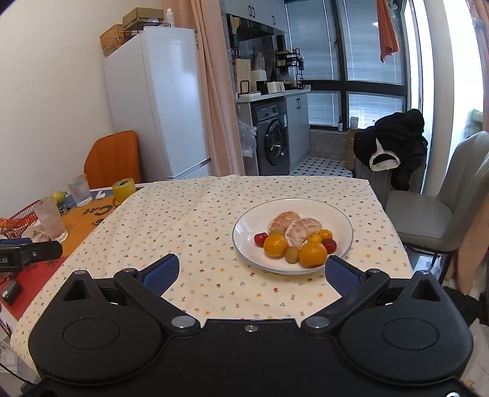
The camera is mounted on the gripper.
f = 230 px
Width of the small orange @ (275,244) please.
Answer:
0.039m
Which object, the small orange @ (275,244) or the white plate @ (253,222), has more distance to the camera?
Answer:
The white plate
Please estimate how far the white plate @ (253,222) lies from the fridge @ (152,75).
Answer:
0.962m
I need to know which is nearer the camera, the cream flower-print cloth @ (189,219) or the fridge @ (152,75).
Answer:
The cream flower-print cloth
